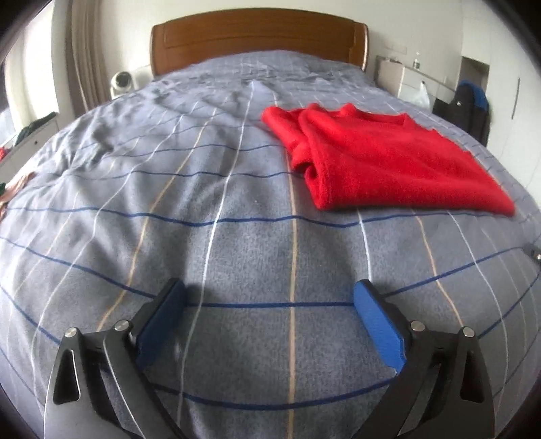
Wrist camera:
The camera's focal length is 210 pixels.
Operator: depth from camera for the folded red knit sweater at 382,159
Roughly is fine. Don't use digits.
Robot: one hundred sixty millimetres
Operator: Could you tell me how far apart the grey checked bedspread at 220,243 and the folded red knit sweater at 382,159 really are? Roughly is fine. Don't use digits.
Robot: one hundred fifty-three millimetres
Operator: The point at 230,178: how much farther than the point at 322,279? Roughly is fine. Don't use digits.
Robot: fifty-one millimetres
